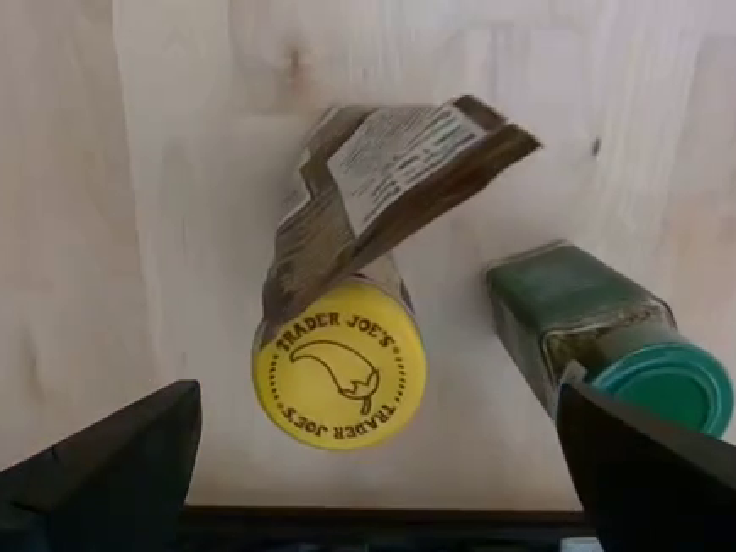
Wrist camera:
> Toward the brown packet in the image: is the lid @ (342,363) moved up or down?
Up.
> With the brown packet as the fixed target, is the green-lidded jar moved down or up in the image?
Up.
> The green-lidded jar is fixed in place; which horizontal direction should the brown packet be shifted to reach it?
Right.
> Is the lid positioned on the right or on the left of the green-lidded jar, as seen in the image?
Left.
